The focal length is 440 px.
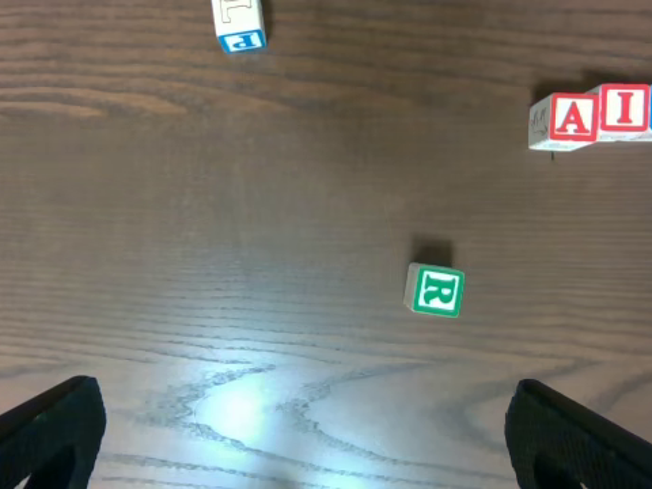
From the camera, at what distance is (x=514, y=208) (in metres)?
0.315

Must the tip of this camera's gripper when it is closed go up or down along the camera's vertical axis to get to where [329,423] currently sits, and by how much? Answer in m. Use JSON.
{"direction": "down", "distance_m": 0.095}

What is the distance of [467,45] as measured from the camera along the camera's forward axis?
0.312 metres

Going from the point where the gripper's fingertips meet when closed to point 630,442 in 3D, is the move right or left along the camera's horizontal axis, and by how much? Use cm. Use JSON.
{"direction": "right", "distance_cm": 5.3}

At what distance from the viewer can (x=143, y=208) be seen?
1.024ft

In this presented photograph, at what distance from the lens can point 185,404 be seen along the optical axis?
316mm

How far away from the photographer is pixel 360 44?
0.311 m

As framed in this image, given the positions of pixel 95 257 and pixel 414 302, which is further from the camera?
pixel 95 257

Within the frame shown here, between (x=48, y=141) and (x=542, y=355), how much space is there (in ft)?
1.271

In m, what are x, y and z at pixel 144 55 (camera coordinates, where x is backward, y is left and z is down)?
(-0.309, 0.131, -0.136)

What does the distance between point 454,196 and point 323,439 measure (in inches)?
7.76

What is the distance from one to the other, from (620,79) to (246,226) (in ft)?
0.912

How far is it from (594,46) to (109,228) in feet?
1.196

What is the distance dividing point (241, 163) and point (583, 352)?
27.6 centimetres

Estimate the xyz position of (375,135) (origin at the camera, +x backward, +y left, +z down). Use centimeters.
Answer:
(-31.2, -3.4, -7.7)

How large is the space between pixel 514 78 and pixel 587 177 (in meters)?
0.086

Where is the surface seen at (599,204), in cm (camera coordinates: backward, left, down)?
(-31.6, -18.9, -2.8)

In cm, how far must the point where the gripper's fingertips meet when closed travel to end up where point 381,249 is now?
22.6

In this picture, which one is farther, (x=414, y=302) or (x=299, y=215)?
(x=299, y=215)

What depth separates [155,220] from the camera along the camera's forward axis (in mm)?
312

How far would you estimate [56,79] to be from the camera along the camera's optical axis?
0.309 metres

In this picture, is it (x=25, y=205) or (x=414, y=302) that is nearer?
(x=414, y=302)

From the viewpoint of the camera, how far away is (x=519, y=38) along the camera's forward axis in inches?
12.27

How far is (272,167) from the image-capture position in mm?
312

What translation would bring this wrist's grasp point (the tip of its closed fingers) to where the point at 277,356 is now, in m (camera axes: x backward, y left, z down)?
(-0.221, 0.029, 0.047)
